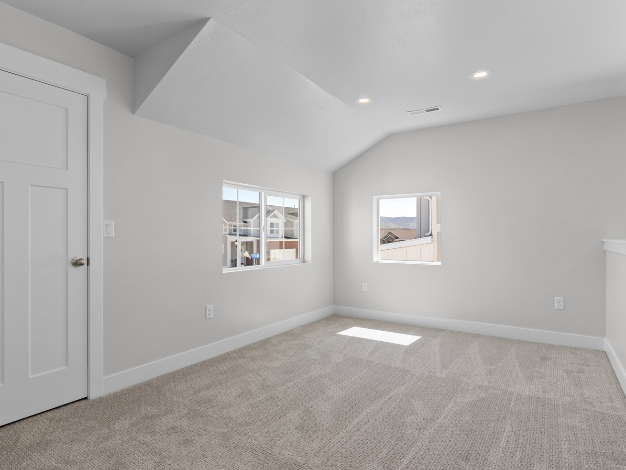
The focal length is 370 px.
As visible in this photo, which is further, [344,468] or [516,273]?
[516,273]

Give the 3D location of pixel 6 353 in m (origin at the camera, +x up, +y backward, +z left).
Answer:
(-0.69, -2.17, 1.78)

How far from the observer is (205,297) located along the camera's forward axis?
3334mm

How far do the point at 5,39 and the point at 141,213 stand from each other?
4.15ft

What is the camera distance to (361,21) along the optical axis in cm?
224

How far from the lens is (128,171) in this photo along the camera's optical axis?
2.74 metres

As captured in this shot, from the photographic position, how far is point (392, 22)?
2253mm

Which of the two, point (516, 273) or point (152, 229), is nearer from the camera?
point (152, 229)

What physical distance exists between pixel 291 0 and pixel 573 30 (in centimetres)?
179

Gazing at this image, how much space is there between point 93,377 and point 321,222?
10.2ft

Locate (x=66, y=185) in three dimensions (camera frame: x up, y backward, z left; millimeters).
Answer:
(319, -2414, 1600)

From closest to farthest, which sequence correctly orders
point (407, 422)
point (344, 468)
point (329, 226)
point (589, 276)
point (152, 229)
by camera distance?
point (344, 468), point (407, 422), point (152, 229), point (589, 276), point (329, 226)

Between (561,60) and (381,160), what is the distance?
90.9 inches

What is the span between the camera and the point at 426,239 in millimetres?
4736

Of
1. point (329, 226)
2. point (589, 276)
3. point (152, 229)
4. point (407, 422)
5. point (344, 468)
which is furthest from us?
point (329, 226)

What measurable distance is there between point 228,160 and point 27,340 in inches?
82.4

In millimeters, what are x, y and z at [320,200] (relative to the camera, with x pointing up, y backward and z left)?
(465, -4913, -98)

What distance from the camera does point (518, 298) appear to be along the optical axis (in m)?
3.90

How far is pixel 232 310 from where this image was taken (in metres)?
3.60

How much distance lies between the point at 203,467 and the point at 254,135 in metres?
2.78

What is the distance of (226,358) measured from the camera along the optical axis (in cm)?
334

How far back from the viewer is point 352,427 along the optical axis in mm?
2135

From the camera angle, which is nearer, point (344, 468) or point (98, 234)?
point (344, 468)
